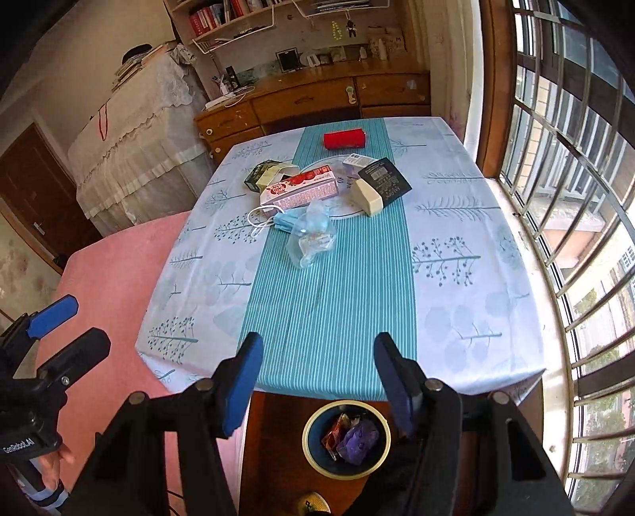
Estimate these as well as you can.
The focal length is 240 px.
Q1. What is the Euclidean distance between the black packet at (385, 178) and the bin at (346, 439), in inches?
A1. roughly 29.1 inches

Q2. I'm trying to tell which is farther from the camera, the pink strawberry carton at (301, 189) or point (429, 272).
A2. the pink strawberry carton at (301, 189)

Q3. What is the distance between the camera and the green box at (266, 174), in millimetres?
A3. roughly 448 millimetres

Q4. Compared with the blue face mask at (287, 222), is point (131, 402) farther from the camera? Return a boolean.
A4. false

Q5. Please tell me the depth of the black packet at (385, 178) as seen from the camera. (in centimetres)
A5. roughly 36.0 centimetres

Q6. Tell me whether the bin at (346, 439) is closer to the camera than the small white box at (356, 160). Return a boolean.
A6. false

